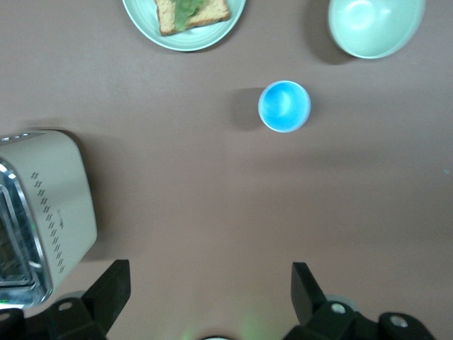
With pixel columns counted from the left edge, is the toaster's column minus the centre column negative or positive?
Negative.

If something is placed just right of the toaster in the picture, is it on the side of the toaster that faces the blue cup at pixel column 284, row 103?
Yes.

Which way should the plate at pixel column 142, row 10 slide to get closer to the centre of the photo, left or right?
Right.

